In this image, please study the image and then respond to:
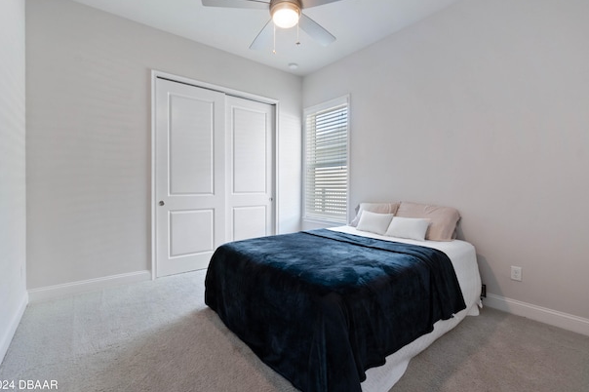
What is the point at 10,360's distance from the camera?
168cm

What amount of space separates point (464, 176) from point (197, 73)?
340 centimetres

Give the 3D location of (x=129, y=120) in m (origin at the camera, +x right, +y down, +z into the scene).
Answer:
(-1.88, -0.86, 3.03)

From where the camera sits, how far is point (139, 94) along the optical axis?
310cm

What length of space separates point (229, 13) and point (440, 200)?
119 inches

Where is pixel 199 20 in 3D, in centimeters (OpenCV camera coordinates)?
(-108, -198, 302)

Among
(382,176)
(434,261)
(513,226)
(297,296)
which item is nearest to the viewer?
(297,296)

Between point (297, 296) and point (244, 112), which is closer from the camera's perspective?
point (297, 296)

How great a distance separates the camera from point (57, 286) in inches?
104

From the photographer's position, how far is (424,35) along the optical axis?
9.79 feet

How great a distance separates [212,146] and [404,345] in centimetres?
314

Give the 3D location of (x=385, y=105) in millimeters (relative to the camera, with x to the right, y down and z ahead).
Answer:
(1148, -1136, 3386)

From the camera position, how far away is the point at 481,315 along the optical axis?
7.77ft

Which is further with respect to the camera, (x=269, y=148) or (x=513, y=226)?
(x=269, y=148)

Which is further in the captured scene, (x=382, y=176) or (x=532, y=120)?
(x=382, y=176)

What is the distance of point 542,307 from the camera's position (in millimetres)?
2269

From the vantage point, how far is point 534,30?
7.44 ft

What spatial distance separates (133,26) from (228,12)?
1173 mm

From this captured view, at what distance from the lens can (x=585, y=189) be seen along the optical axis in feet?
6.79

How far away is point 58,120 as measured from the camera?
264 centimetres

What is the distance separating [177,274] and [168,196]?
100cm

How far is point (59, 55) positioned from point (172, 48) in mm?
1139

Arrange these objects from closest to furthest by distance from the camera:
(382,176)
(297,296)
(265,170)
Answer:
(297,296)
(382,176)
(265,170)
